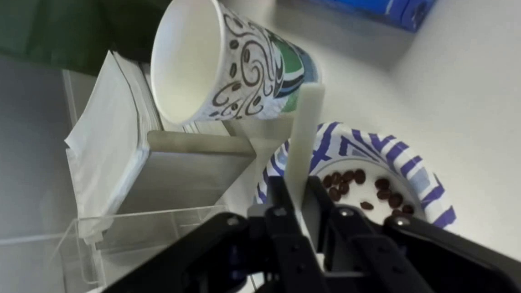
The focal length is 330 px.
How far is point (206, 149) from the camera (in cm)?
29.8
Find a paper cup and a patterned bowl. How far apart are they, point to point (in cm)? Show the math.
Paper cup: pixel (230, 72), depth ≈ 20.1 cm
Patterned bowl: pixel (349, 149), depth ≈ 23.2 cm
Difference in the image plane ≈ 9.4 cm
Depth difference = 23.2 − 20.1 = 3.1 cm
Total distance = √(difference in the image plane² + depth difference²) = √(9.4² + 3.1²) = 9.9 cm
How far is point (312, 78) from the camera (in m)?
0.27
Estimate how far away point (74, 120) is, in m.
0.46
